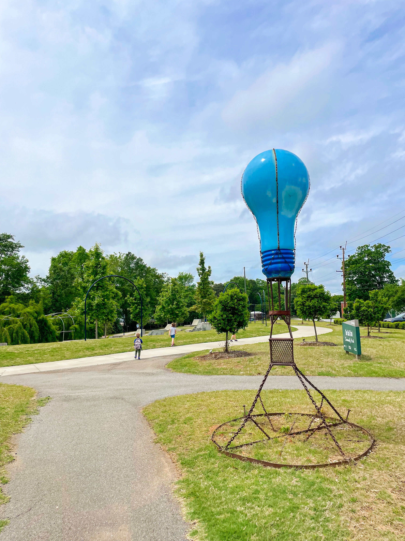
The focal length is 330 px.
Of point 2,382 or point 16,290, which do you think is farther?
point 16,290

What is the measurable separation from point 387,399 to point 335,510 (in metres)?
5.27

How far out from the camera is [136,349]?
17234 mm

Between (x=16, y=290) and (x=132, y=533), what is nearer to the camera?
(x=132, y=533)

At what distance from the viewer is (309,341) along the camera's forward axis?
67.0 feet

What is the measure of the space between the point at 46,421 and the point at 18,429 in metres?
0.60

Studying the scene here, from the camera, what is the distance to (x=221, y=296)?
16234mm

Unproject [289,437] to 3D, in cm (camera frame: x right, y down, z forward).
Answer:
(142, 271, 545)

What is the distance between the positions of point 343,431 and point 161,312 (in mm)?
37456

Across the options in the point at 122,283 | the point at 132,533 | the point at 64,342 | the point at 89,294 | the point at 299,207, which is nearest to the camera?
the point at 132,533

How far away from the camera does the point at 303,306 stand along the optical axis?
19656 millimetres

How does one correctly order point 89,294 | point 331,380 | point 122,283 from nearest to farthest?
1. point 331,380
2. point 89,294
3. point 122,283

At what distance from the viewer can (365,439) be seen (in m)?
5.33

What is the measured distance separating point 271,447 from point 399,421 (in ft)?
9.09

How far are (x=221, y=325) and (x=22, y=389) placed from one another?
862 cm

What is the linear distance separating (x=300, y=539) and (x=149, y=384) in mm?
8023

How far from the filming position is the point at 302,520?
3275 mm

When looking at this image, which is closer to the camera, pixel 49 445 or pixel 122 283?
pixel 49 445

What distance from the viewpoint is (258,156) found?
505 cm

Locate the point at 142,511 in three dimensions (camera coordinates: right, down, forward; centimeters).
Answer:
(-65, 260, 362)

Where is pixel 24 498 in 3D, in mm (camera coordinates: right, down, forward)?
(-2127, 2719, 3990)

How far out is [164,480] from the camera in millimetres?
4293

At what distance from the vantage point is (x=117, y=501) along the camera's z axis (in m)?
3.84
